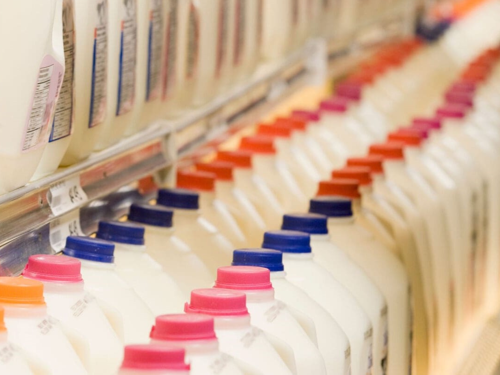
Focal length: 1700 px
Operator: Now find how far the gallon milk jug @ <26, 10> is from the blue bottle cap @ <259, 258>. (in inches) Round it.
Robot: They're about 11 in apart.
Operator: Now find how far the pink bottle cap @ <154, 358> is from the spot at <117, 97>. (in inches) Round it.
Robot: They're about 17 in apart.
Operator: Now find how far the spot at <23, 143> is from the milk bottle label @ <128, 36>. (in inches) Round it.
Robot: They're about 10 in apart.
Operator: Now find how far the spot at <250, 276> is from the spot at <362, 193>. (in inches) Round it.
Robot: They're about 18 in apart.
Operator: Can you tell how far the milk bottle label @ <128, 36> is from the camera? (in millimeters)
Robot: 1456 mm from the camera.
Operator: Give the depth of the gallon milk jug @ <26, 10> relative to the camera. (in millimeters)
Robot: 1190 mm.
